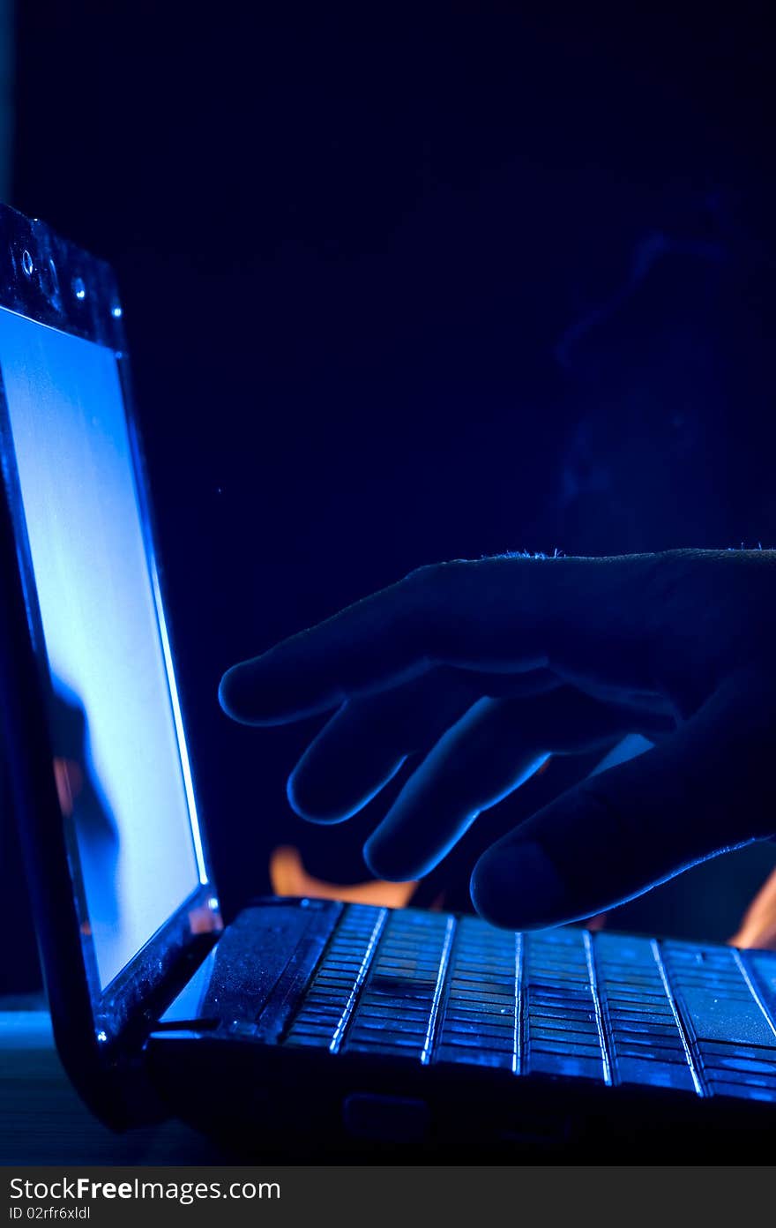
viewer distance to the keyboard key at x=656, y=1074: 12.0 inches
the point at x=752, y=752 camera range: 11.3 inches
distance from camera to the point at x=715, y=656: 12.1 inches
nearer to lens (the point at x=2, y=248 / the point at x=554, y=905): the point at x=554, y=905
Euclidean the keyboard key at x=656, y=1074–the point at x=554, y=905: 2.0 inches
